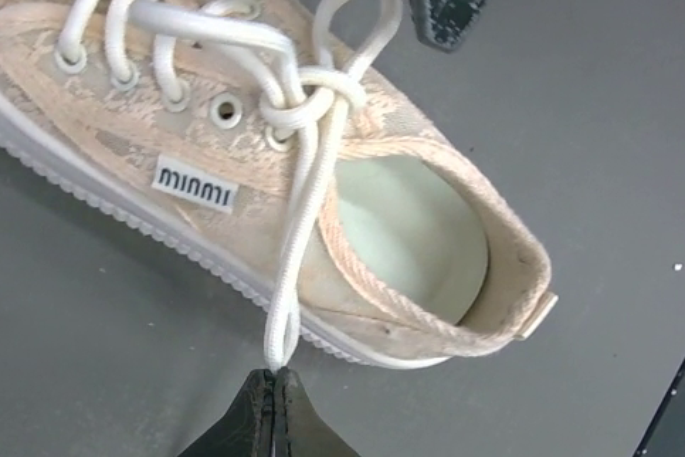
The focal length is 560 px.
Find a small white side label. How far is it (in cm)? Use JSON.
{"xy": [176, 178], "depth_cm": 15.6}
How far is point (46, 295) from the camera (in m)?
0.208
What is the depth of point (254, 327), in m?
0.230
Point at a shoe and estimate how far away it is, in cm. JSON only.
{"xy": [186, 100], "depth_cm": 15.0}
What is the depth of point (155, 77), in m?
0.152
